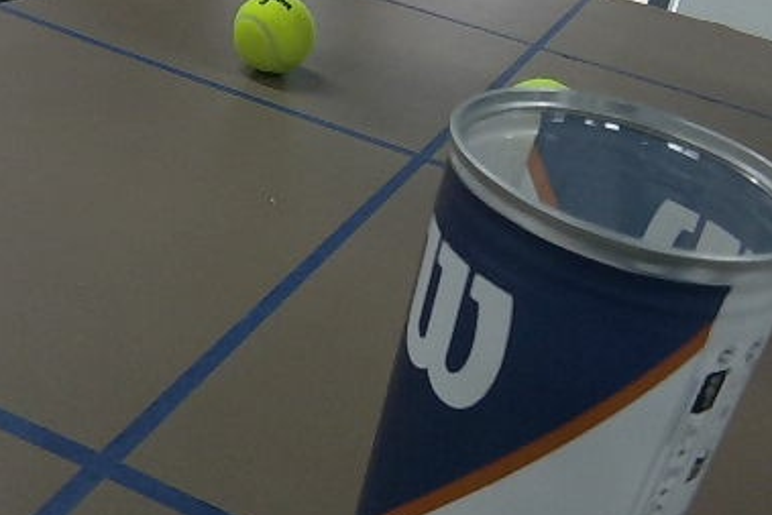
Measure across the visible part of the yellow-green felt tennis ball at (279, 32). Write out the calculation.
Real size ≈ 6.5 cm
Opposite edges: (235, 32), (314, 32)
Size in pixels = 314 - 235 = 79 px
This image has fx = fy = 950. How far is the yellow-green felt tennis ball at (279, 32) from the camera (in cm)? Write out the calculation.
Depth = focal length × real size / size in pixels = 950 × 6.5 / 79 = 78.2 cm
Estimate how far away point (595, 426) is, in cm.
17.8
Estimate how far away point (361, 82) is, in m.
0.83
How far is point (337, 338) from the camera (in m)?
0.48
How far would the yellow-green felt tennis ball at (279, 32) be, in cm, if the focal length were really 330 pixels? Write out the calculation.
Depth = focal length × real size / size in pixels = 330 × 6.5 / 79 = 27.2 cm
